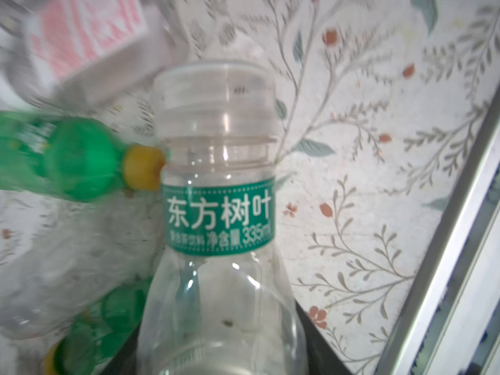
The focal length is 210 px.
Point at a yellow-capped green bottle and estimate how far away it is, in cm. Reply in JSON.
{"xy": [59, 157], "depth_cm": 13.8}
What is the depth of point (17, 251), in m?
0.226
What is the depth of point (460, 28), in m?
0.137
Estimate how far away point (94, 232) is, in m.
0.204
